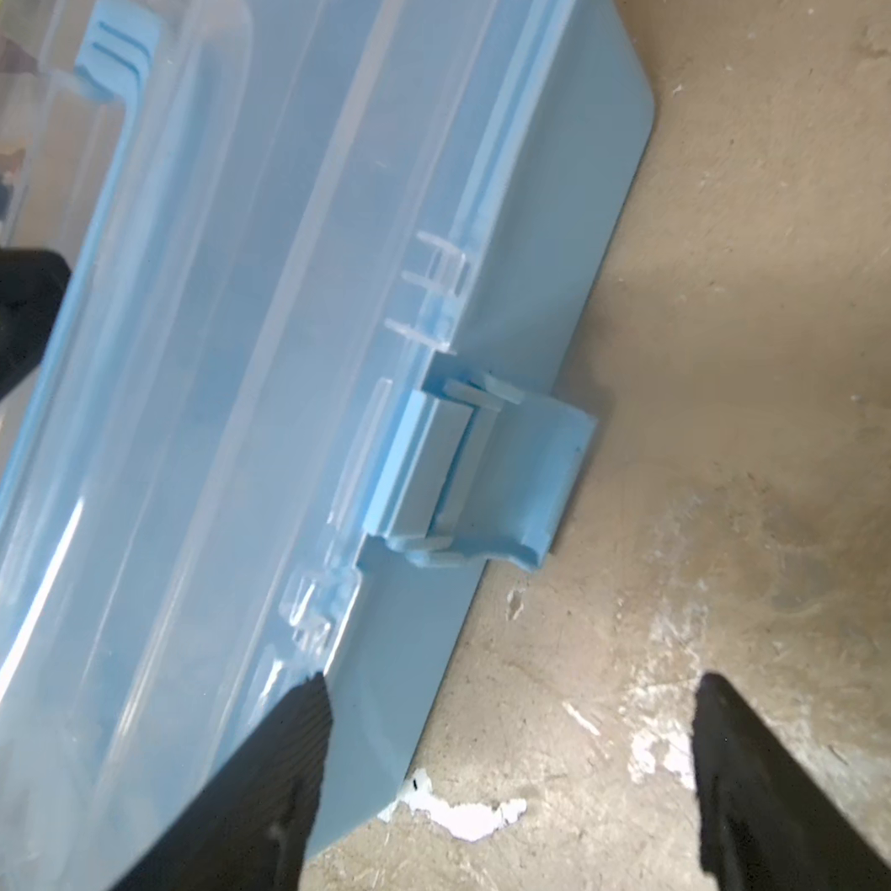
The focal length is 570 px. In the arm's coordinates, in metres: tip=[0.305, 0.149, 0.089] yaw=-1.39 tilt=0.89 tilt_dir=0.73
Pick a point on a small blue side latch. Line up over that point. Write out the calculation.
Small blue side latch: pixel (490, 445)
Where the gripper would land: (657, 652)
Error right in the image ≈ -0.019 m
Error up in the image ≈ 0.048 m
Image right, in the arm's axes = (cos(yaw), sin(yaw)) = (cos(-1.39), sin(-1.39)) = (0.180, -0.984)
Image up, in the arm's axes = (-sin(yaw), cos(yaw)) = (0.984, 0.180)
Move = error right × image right + error up × image up = -0.019 × (0.180, -0.984) + 0.048 × (0.984, 0.180) = (0.044, 0.027) m
Goal = tip + move = (0.305, 0.149) + (0.044, 0.027) = (0.349, 0.176) m
Distance to move = √(0.044² + 0.027²) = 0.052 m
Already lined up (within 0.02 m)? 0.052 ≥ 0.02, so no
